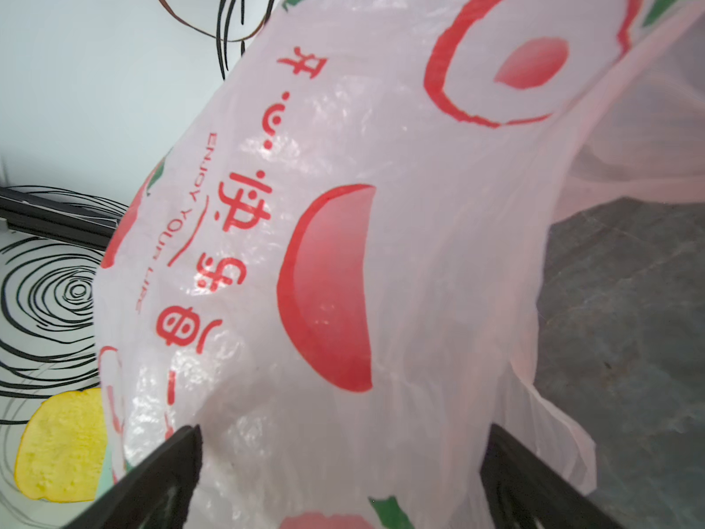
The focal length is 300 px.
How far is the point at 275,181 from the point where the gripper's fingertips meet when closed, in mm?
83

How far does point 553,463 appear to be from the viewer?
15.9 centimetres

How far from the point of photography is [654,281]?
0.156 m

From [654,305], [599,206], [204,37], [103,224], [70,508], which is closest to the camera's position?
[654,305]

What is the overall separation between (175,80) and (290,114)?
1.069 feet

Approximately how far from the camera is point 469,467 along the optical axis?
8.4 centimetres

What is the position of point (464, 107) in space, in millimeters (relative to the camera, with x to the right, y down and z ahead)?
(36, -47, 98)

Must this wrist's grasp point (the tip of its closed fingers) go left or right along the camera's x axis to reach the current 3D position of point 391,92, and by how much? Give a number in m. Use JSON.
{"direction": "right", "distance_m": 0.018}

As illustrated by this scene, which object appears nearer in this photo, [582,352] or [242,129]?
[242,129]

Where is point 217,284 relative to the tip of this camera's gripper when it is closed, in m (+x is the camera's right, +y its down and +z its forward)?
(-0.041, -0.045, 0.003)

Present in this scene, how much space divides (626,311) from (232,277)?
19.3 centimetres

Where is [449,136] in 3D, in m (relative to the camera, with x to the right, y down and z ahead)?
(0.031, -0.039, 0.098)

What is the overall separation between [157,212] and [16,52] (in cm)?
36.0

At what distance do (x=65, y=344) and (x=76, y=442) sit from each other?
0.540 feet

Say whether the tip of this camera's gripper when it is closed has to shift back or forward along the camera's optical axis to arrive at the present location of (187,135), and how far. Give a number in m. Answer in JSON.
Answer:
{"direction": "forward", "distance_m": 0.033}

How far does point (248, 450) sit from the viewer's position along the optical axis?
8.4cm

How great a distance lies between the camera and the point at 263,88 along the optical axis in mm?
112

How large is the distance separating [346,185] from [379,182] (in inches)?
0.44

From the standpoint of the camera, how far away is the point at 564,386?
17.1 centimetres

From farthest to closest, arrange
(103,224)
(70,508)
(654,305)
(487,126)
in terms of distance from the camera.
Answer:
1. (103,224)
2. (70,508)
3. (654,305)
4. (487,126)

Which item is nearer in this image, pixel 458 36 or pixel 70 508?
pixel 458 36

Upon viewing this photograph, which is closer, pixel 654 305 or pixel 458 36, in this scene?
pixel 458 36

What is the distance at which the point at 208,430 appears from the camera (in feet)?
0.276

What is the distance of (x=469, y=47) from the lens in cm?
9.8

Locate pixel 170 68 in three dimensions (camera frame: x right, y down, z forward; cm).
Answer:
(-20.5, -20.5, 32.2)

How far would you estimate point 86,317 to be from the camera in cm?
43.3

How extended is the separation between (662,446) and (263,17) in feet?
1.363
